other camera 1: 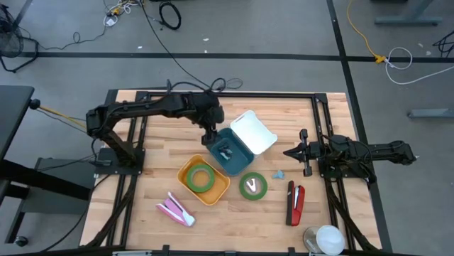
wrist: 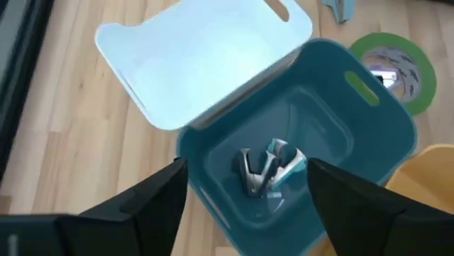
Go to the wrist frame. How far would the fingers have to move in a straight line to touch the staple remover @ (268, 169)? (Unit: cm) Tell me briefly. It measures 14.7 cm.
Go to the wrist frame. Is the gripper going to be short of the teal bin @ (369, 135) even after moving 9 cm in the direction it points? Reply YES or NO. YES.
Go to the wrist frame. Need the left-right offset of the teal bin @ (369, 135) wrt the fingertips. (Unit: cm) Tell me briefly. My estimate is 14.9 cm right.
